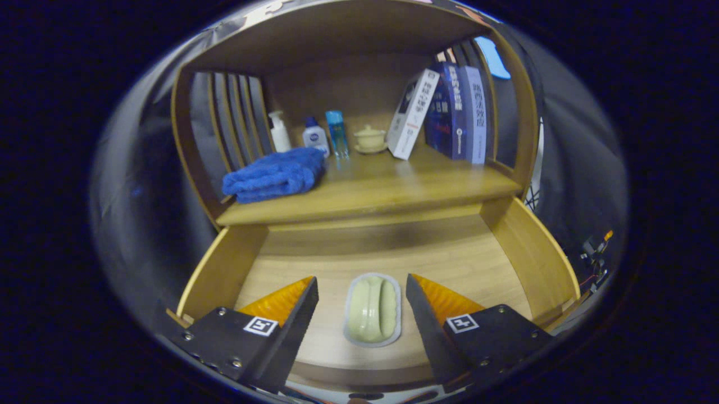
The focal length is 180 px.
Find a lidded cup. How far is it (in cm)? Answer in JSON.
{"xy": [371, 137], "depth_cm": 41.6}
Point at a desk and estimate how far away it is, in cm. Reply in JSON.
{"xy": [393, 191], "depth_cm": 26.7}
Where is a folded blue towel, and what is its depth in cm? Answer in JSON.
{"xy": [275, 175], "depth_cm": 26.2}
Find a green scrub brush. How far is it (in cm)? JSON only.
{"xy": [373, 310], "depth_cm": 19.9}
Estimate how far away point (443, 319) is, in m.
0.075
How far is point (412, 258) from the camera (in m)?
0.296
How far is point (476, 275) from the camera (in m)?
0.238
